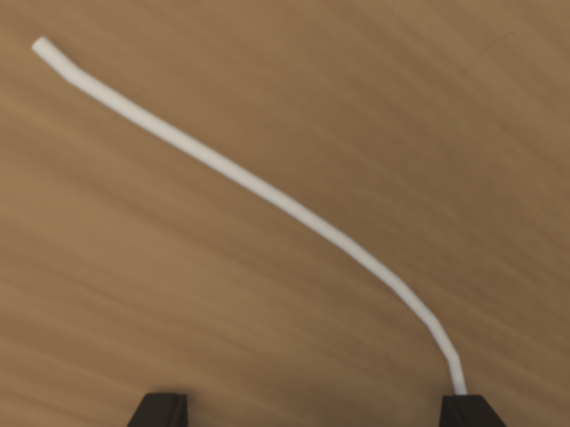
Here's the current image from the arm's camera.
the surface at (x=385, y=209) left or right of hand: right
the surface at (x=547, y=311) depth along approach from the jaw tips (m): 0.014
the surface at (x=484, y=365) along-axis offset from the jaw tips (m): 0.014
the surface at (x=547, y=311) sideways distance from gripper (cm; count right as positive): +6.8
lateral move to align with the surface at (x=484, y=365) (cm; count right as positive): +5.2
